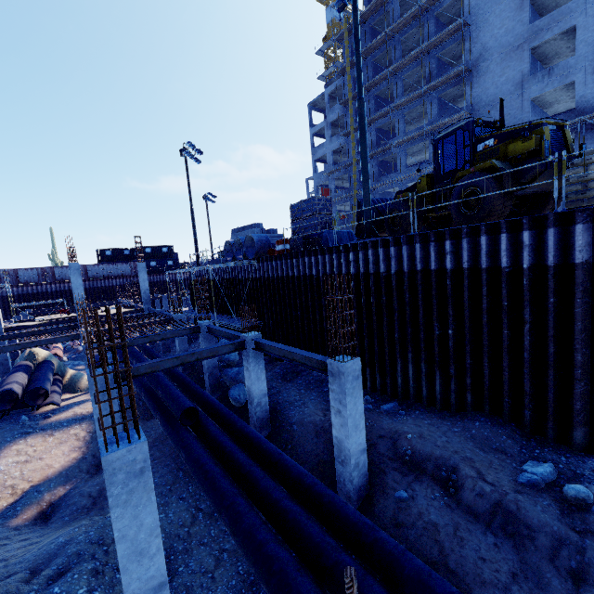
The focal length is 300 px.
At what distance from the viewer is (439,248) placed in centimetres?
959

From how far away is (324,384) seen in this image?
45.3ft

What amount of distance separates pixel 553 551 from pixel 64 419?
59.7 feet

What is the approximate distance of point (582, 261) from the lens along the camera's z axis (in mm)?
6895

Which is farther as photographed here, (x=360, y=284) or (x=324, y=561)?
(x=360, y=284)

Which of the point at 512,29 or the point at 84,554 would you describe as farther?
the point at 512,29

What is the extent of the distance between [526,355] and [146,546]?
9477 millimetres

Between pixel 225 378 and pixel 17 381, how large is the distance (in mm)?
10576

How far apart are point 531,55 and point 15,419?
45.7 metres

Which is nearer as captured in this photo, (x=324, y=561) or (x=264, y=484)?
(x=324, y=561)

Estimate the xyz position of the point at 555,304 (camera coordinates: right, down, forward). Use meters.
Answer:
(6.44, 0.20, 7.40)

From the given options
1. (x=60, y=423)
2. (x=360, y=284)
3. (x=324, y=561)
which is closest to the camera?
(x=324, y=561)

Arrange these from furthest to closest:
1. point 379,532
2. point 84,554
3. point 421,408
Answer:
point 421,408
point 84,554
point 379,532

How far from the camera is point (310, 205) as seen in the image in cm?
1544

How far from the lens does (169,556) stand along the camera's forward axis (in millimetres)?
7844

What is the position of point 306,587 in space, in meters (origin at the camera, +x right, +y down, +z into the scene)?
(0.16, 4.82, 4.94)

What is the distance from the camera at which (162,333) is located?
566 inches

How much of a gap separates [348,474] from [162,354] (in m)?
19.7

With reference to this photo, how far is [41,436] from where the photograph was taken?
1312 cm

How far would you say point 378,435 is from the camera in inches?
377

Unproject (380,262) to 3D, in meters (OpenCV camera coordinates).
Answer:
(3.20, -1.33, 11.31)

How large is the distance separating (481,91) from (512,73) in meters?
2.55

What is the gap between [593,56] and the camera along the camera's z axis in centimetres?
2228
